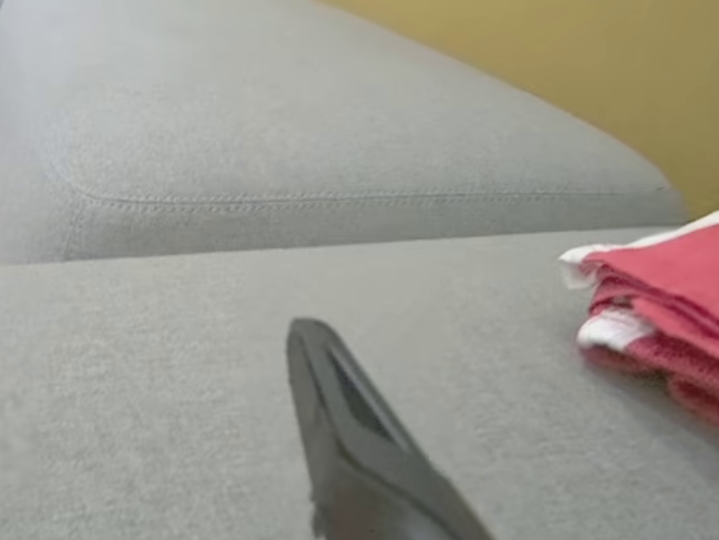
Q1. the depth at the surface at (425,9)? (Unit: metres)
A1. Looks like 1.161 m.

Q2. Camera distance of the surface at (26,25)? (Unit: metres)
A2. It's about 0.941 m away.

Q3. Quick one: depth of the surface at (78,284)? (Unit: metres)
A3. Roughly 0.311 m.

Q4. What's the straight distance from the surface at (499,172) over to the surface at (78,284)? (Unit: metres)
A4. 0.410 m

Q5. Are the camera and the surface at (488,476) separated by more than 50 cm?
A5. No

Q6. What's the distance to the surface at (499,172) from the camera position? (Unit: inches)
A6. Roughly 25.4 in from the viewpoint.

